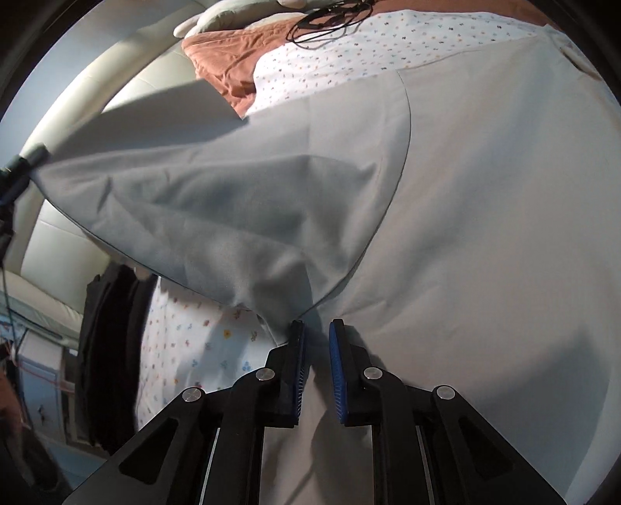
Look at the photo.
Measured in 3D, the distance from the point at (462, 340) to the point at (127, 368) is 36.0 cm.
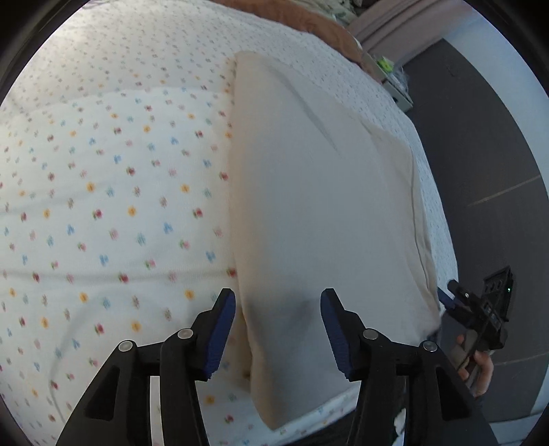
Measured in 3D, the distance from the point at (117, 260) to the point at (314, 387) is 17.3 cm.
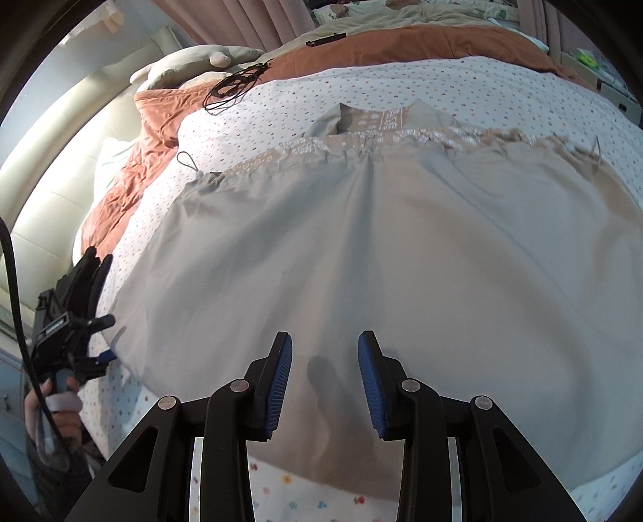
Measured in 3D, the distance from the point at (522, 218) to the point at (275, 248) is 22.2 cm.
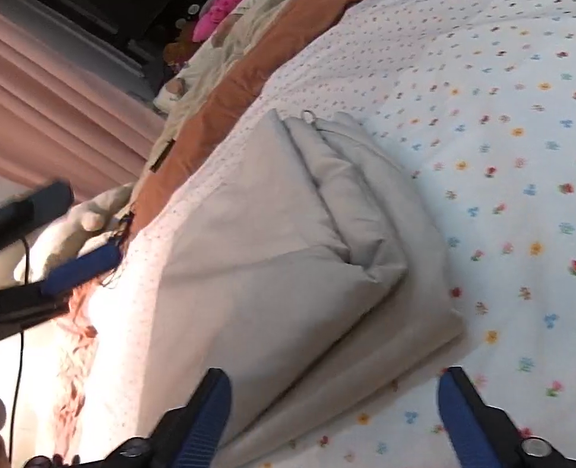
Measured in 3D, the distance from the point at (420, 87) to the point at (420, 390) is 25.1 cm.
